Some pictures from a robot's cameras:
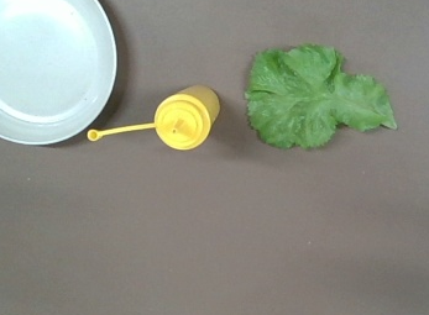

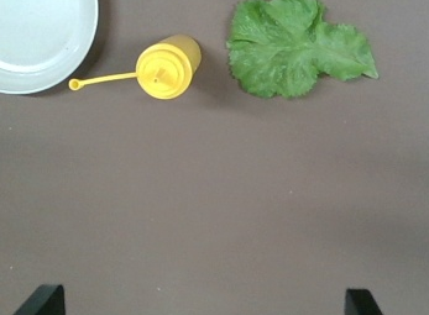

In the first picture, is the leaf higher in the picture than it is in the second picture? no
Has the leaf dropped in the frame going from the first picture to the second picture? no
